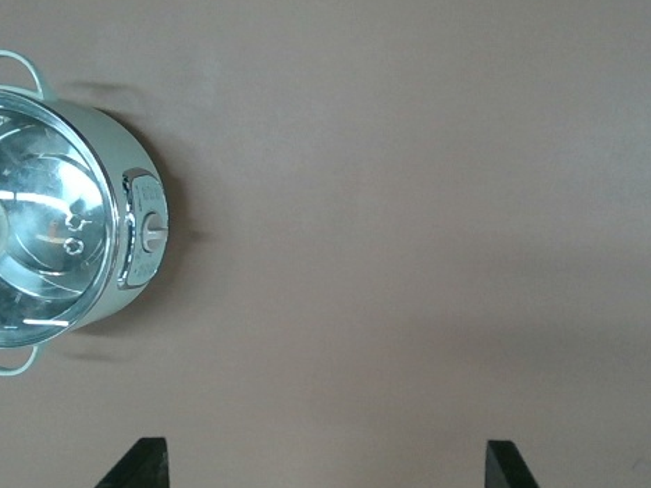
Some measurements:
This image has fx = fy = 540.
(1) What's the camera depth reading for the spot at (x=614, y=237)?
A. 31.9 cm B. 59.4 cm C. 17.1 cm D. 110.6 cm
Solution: B
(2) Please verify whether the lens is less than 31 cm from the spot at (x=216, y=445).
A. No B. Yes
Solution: A
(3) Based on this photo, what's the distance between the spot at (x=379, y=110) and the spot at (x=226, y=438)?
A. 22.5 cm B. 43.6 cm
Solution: B
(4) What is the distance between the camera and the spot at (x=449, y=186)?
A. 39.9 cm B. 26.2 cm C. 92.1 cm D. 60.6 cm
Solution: D
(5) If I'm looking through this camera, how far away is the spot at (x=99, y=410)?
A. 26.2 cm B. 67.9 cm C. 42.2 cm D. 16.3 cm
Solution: B
